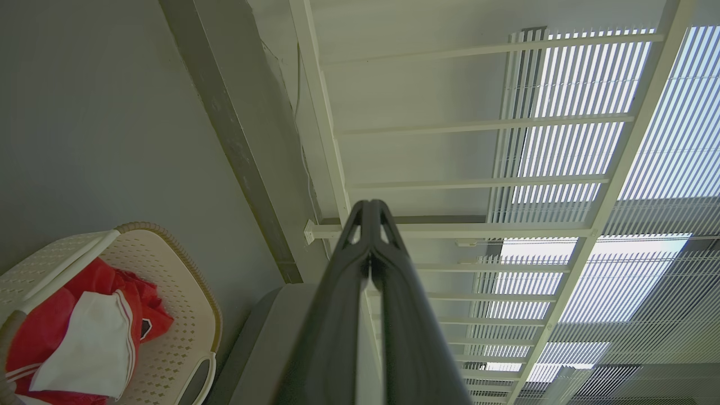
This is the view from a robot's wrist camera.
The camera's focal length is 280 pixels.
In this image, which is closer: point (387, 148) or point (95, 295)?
Point (95, 295)
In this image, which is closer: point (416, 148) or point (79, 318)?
Point (79, 318)
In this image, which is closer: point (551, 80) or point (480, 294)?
Point (551, 80)
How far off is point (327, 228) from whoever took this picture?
98.4 cm
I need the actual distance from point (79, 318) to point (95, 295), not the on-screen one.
3.0 cm
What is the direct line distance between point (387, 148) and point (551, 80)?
53.3 cm
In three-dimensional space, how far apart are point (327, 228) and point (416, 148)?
43.4 cm
